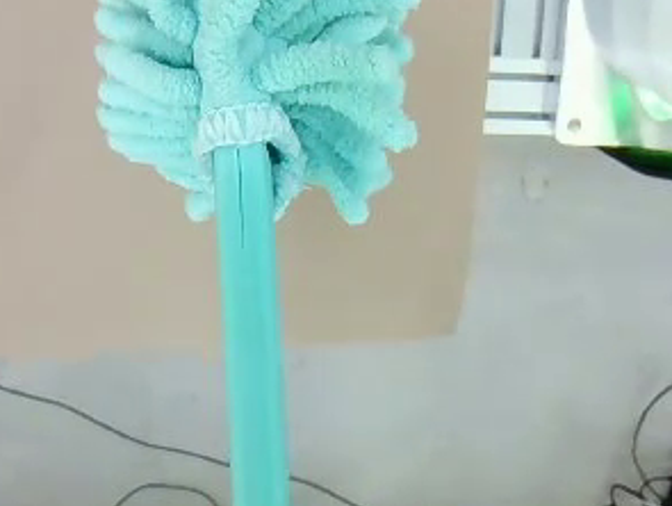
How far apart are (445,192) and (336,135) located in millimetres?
331

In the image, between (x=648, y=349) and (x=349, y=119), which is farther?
(x=648, y=349)

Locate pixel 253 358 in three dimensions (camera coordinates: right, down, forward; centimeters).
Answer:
(-1.3, 1.7, 13.1)

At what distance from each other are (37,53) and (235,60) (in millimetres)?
314

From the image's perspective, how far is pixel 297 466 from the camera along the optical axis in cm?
172.9

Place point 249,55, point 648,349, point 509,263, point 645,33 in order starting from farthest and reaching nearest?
point 648,349 > point 509,263 > point 645,33 > point 249,55

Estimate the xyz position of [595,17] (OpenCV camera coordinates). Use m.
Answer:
(0.184, -0.168, 0.551)

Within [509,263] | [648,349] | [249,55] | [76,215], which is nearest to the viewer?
[249,55]

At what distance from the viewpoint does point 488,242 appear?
4.957 ft

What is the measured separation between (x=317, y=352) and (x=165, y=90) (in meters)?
1.47

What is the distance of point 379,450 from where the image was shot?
68.09 inches

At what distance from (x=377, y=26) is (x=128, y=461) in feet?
5.54

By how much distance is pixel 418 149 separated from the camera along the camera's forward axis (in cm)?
45.6

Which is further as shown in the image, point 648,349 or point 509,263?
point 648,349

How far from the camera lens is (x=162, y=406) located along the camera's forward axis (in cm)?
163.9

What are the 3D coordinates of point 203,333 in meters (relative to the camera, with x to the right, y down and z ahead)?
(-0.081, 0.049, 0.502)

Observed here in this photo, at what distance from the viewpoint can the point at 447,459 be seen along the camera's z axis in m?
1.76

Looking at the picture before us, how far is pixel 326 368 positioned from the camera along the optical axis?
63.42 inches

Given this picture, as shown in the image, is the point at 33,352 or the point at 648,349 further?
the point at 648,349

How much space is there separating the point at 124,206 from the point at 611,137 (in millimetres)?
363

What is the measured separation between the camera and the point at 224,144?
0.13 m

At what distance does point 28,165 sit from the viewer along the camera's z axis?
43.5cm

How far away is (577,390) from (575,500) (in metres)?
0.33
